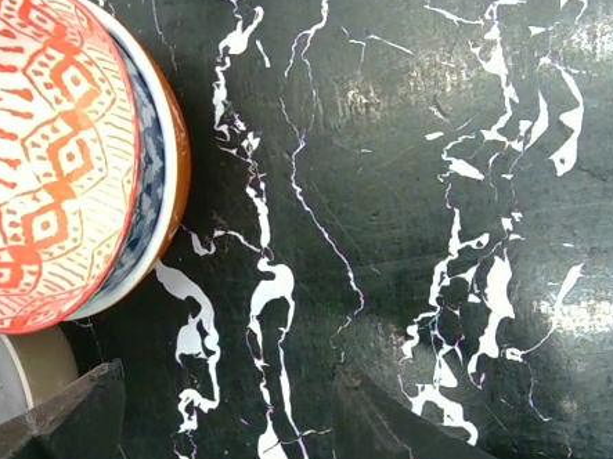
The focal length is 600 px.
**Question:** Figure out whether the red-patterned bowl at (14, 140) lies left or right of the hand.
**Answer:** left

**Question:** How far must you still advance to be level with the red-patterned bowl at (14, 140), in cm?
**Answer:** 13.3

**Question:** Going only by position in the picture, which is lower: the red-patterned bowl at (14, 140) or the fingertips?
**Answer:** the fingertips

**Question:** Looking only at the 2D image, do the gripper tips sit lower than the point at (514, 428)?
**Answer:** no

